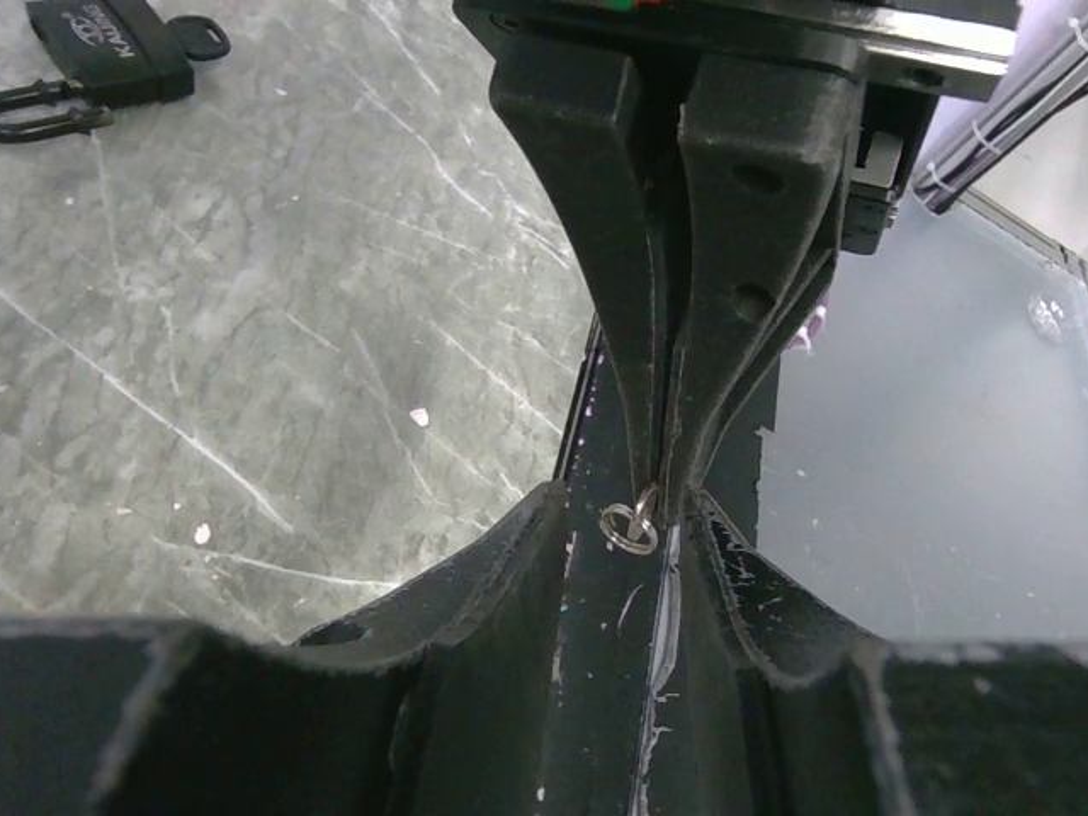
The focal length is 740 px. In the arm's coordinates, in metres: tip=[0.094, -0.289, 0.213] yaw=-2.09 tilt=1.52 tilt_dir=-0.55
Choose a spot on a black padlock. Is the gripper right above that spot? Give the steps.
Black padlock: at (89, 51)
Where the gripper would land: (415, 711)
Gap right in the image ≈ -0.213 m
Gap up in the image ≈ 0.263 m
Image right, in the arm's axes = (cos(yaw), sin(yaw)) = (cos(-2.09), sin(-2.09)) = (-0.496, -0.868)
Image up, in the arm's axes = (-sin(yaw), cos(yaw)) = (0.868, -0.496)
Move = gap right × image right + gap up × image up = -0.213 × (-0.496, -0.868) + 0.263 × (0.868, -0.496) = (0.334, 0.054) m
Goal = tip + move = (0.094, -0.289) + (0.334, 0.054) = (0.428, -0.235) m
Length of the move = √(0.334² + 0.054²) = 0.338 m
Lined up (within 0.02 m)? 0.338 ≥ 0.02, so no
